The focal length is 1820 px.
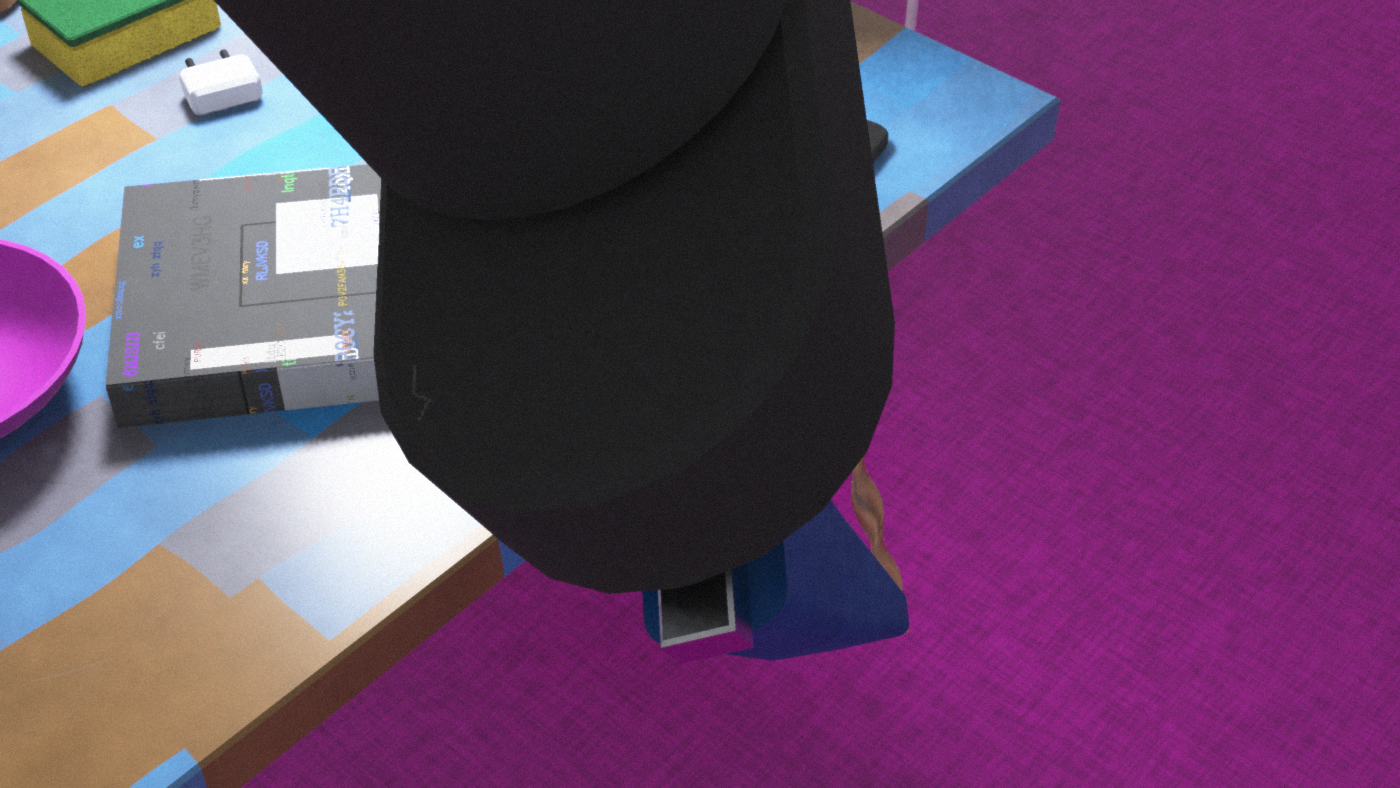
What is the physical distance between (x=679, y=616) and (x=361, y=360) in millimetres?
619

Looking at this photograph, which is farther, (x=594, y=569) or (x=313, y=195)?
(x=313, y=195)

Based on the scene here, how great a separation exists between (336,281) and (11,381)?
0.489 feet

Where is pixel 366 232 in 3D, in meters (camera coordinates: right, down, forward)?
(-0.156, -0.076, 0.853)

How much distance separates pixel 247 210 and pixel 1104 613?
128.8 centimetres

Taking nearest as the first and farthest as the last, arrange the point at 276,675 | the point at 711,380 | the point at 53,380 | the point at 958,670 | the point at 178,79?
1. the point at 711,380
2. the point at 276,675
3. the point at 53,380
4. the point at 178,79
5. the point at 958,670

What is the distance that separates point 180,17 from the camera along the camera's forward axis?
99.5cm

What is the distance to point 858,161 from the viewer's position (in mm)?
200

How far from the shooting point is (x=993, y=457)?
6.872ft

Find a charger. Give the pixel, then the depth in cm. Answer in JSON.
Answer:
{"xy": [220, 84], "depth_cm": 95.3}

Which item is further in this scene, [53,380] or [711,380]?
[53,380]

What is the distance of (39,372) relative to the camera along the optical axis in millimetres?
810

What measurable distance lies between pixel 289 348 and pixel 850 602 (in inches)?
23.87

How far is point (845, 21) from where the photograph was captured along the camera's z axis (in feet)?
0.704

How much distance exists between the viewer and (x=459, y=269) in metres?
0.194

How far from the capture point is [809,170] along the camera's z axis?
18.2cm

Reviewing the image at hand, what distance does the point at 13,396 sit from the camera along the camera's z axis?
0.803 metres

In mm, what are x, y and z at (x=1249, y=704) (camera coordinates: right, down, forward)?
(558, 315, 1850)
